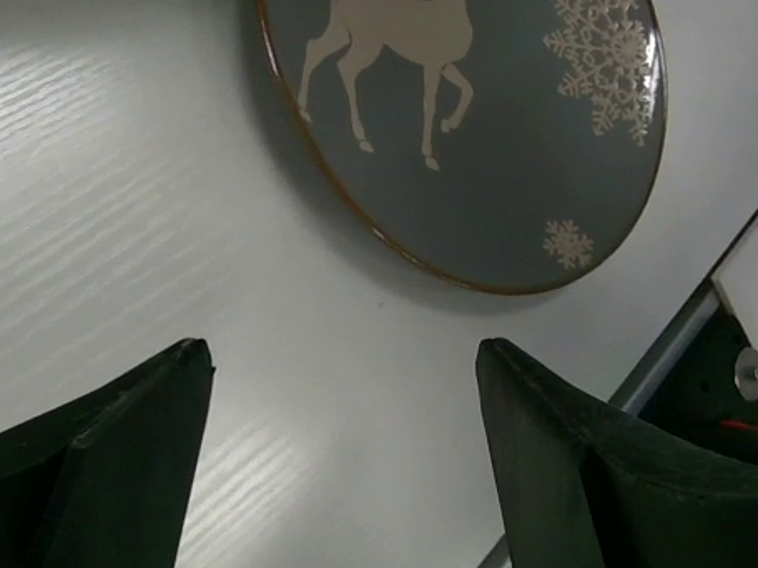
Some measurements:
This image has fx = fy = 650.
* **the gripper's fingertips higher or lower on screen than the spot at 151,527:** Higher
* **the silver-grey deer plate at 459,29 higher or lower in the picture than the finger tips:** Higher
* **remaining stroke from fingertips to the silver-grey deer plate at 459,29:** 0.17 metres
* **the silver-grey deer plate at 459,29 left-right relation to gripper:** Right
